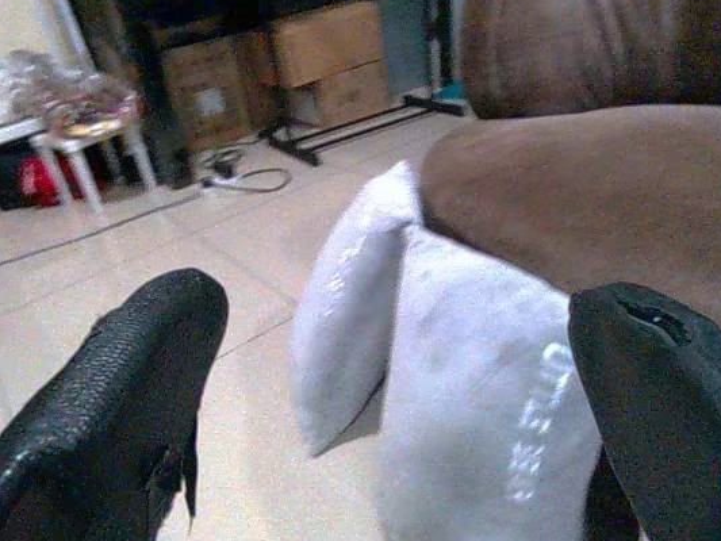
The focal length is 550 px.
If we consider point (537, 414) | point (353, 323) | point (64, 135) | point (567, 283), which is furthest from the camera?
point (64, 135)

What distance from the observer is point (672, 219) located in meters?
0.515

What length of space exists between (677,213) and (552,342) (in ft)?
0.648

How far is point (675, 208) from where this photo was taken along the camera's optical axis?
0.524 metres

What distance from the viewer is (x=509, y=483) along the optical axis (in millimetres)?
483

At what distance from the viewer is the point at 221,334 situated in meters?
0.098

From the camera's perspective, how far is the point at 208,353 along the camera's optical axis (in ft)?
0.299

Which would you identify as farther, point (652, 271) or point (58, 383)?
point (652, 271)

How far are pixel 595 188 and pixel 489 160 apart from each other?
0.153 m

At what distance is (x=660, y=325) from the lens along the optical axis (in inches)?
3.00

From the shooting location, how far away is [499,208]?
617mm

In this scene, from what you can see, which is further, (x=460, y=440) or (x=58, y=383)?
(x=460, y=440)

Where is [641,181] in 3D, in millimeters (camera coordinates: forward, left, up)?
(567, -288, 91)

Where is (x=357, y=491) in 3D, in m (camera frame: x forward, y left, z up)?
(0.774, 0.004, -0.308)

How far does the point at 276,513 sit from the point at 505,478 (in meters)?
0.396

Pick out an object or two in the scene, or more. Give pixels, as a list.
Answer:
- small white stool [79, 145]
- cable [237, 179]

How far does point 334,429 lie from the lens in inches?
32.10

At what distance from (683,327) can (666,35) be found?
0.926 meters
